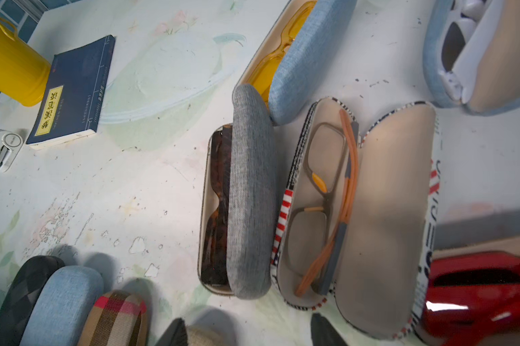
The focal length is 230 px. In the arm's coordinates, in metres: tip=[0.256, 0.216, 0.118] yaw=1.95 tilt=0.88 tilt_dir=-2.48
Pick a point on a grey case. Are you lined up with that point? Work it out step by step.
Grey case: pixel (252, 197)
Going straight down, the gripper lands at: (290, 308)
Offset right in the image ≈ -0.009 m
Offset up in the image ≈ 0.068 m
Image right, in the arm's axes = (cos(yaw), sin(yaw)) = (cos(1.95), sin(1.95)) = (-0.370, 0.929)
Image up, in the arm's axes = (-sin(yaw), cos(yaw)) = (-0.929, -0.370)
Move = offset right * image right + offset up * image up = -0.009 * (-0.370, 0.929) + 0.068 * (-0.929, -0.370) = (-0.060, -0.034) m
Target = tip + move = (0.256, 0.216) + (-0.060, -0.034) = (0.196, 0.182) m
Distance to move = sqrt((-0.060)^2 + (-0.034)^2) = 0.069 m
Lined up (within 0.02 m)? 0.069 >= 0.02, so no
